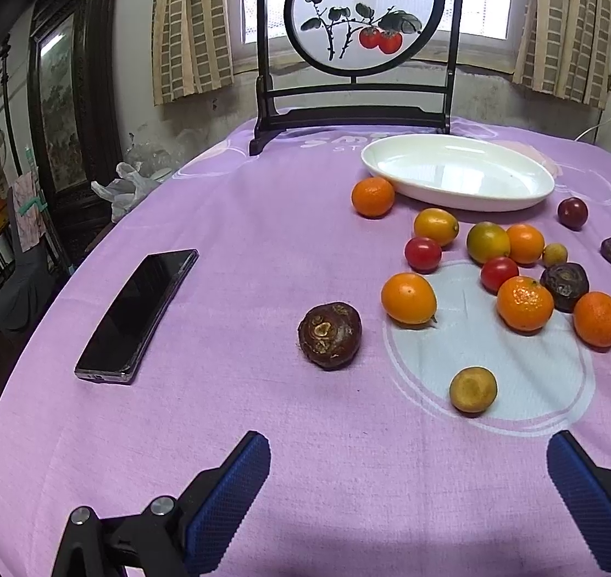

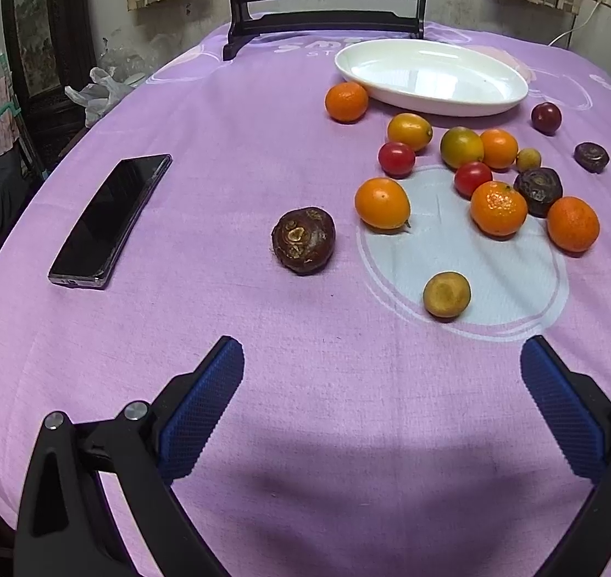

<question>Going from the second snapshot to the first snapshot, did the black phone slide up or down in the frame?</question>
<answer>down</answer>
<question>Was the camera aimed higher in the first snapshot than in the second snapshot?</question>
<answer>yes</answer>
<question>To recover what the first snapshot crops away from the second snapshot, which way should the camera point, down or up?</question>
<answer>down</answer>
